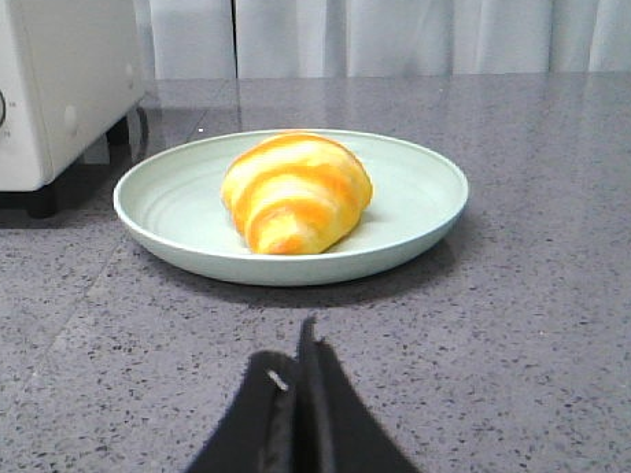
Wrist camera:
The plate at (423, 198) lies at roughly 16 inches from the camera.
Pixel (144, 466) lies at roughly 9 inches from the camera.
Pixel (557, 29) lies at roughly 29 inches from the camera.
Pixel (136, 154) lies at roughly 20 inches from the camera.
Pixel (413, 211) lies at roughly 15 inches from the camera.
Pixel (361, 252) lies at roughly 12 inches from the camera.
